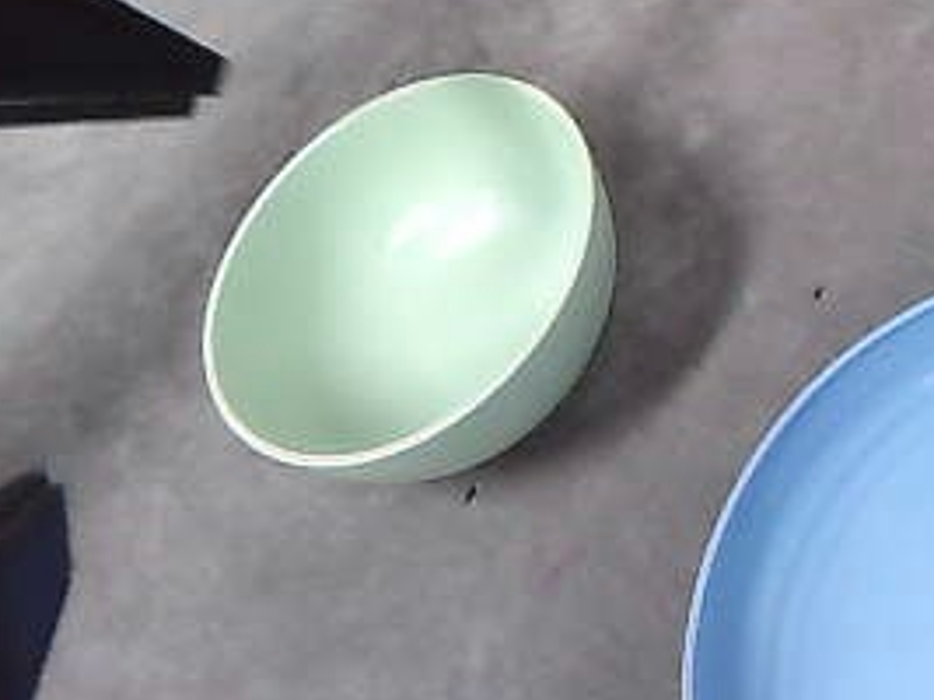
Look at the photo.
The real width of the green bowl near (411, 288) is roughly 13 cm.
